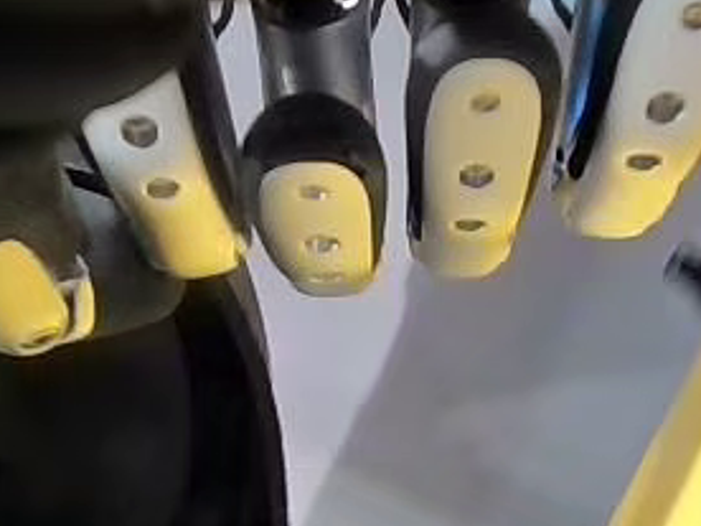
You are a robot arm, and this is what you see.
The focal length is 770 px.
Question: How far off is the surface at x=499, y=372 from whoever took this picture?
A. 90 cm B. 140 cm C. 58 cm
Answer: A

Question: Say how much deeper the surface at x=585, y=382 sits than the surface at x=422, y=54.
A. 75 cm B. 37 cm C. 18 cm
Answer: A

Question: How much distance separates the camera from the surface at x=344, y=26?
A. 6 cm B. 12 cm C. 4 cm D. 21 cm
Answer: B

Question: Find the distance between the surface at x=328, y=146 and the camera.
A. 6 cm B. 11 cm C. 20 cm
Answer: B

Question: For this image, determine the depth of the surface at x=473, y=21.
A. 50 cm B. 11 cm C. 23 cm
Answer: B

